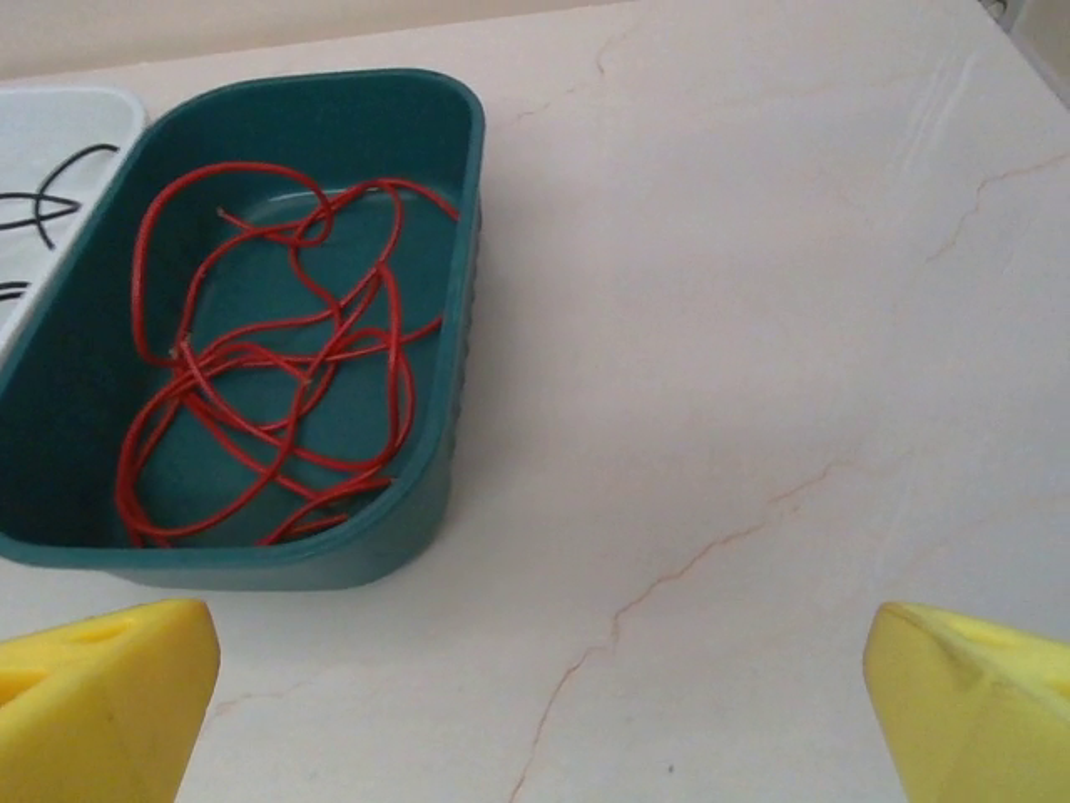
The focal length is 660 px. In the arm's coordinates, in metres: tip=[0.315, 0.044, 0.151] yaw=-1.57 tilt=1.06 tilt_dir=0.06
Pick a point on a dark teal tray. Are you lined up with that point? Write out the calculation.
Dark teal tray: pixel (76, 383)
Where the gripper would land if lowered straight down: (579, 748)
Offset right in the image ≈ -0.191 m
Offset up in the image ≈ 0.121 m
Image right, in the arm's axes = (cos(yaw), sin(yaw)) = (cos(-1.57), sin(-1.57)) = (0.001, -1.000)
Image up, in the arm's axes = (-sin(yaw), cos(yaw)) = (1.000, 0.001)
Move = offset right * image right + offset up * image up = -0.191 * (0.001, -1.000) + 0.121 * (1.000, 0.001) = (0.121, 0.191) m
Goal = tip + move = (0.315, 0.044) + (0.121, 0.191) = (0.436, 0.235) m
Length of the move = sqrt(0.121^2 + 0.191^2) = 0.226 m
Lined up (within 0.02 m)? 0.226 >= 0.02, so no
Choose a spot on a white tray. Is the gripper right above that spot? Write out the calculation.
White tray: pixel (45, 124)
Where the gripper would land if lowered straight down: (579, 748)
Offset right in the image ≈ -0.275 m
Offset up in the image ≈ 0.290 m
Image right, in the arm's axes = (cos(yaw), sin(yaw)) = (cos(-1.57), sin(-1.57)) = (0.001, -1.000)
Image up, in the arm's axes = (-sin(yaw), cos(yaw)) = (1.000, 0.001)
Move = offset right * image right + offset up * image up = -0.275 * (0.001, -1.000) + 0.290 * (1.000, 0.001) = (0.290, 0.275) m
Goal = tip + move = (0.315, 0.044) + (0.290, 0.275) = (0.605, 0.319) m
Length of the move = sqrt(0.290^2 + 0.275^2) = 0.400 m
Lined up (within 0.02 m)? 0.400 >= 0.02, so no
